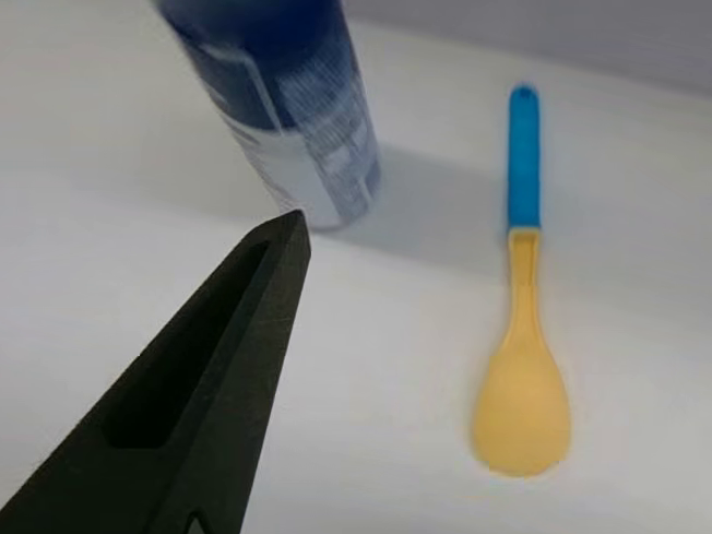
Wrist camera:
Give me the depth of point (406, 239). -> Roughly 0.360 meters.
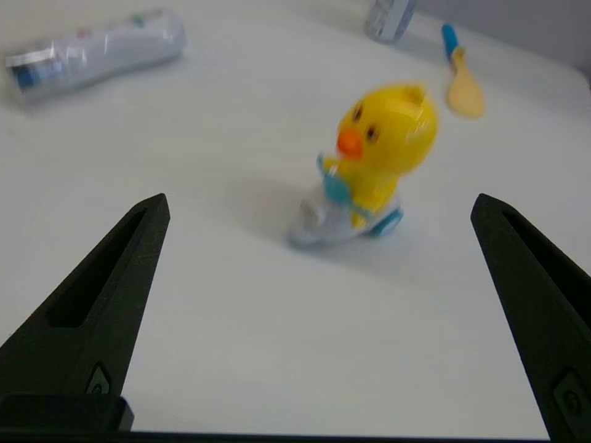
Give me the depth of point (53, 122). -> Roughly 0.321 meters.
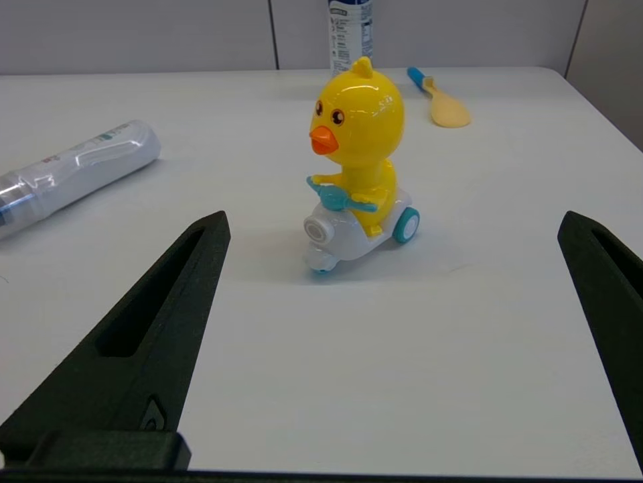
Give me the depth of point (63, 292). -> Roughly 0.287 meters.
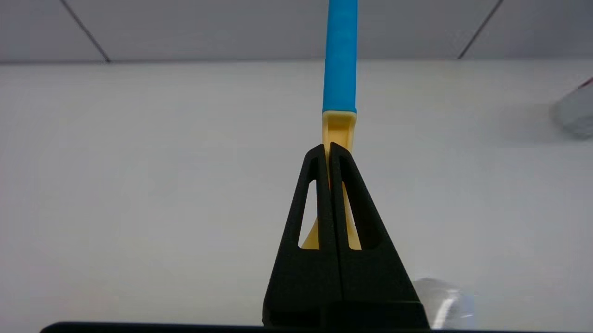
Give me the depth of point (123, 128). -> Roughly 0.357 meters.
